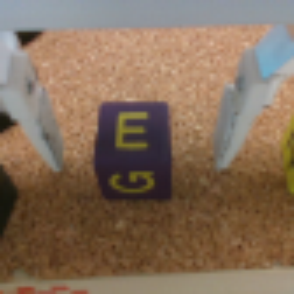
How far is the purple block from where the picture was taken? 16.2 cm
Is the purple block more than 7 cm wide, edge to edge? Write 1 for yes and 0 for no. 0
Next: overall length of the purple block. 4.6 cm
